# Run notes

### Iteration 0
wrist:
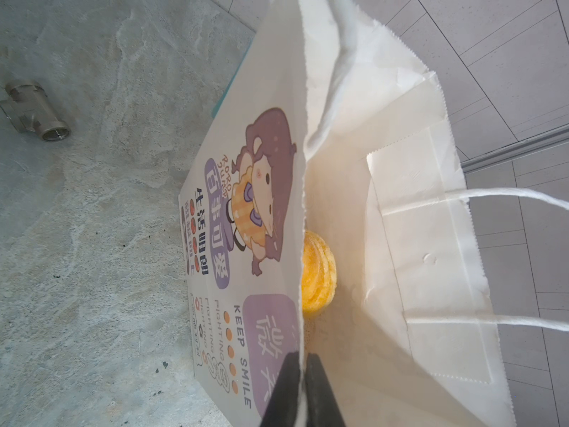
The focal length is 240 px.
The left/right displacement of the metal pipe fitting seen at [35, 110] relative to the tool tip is 9.7 inches to the left.

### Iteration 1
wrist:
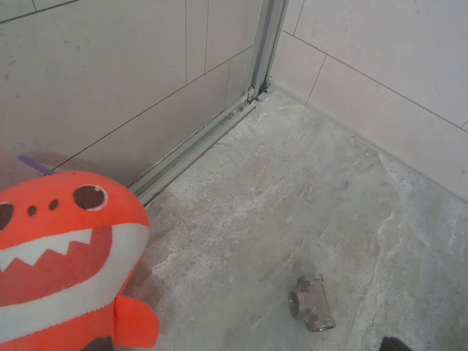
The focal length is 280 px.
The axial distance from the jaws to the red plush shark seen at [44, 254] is 3.0 inches.
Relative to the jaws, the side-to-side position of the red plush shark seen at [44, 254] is 4.9 inches to the left.

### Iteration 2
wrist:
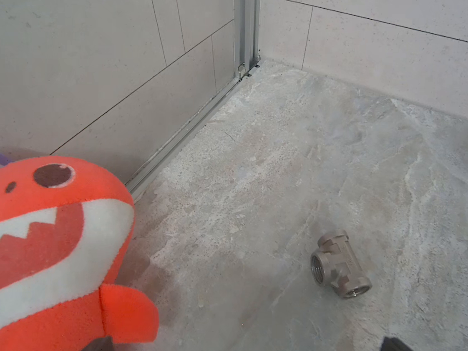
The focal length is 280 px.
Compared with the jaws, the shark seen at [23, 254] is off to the left.
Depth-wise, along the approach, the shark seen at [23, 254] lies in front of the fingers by 2.1 inches.
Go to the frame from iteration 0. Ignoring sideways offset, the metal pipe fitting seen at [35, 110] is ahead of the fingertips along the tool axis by 7.4 inches.
